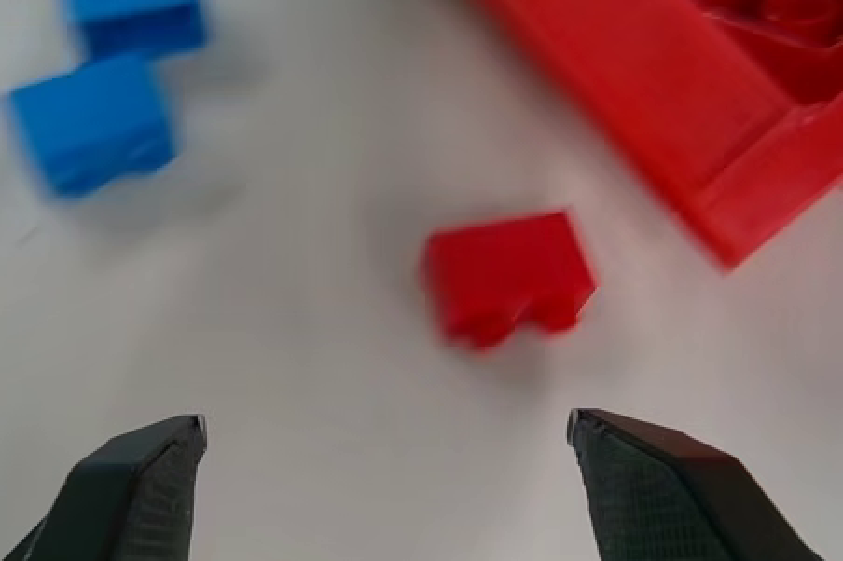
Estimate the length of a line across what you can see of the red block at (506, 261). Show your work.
Actual size ~ 2.4 cm
Opposite edges: (498, 220), (520, 328)
Size in the image = sqrt((520 - 498)**2 + (328 - 220)**2) = 110 px
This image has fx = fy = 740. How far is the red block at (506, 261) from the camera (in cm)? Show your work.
Depth = focal length * actual size / size in the image = 740 * 2.4 / 110 = 16.1 cm
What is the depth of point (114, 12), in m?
0.164
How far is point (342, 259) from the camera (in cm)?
17.1
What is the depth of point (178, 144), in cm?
18.2
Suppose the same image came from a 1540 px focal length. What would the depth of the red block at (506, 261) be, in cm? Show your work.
Depth = focal length * actual size / size in the image = 1540 * 2.4 / 110 = 33.6 cm
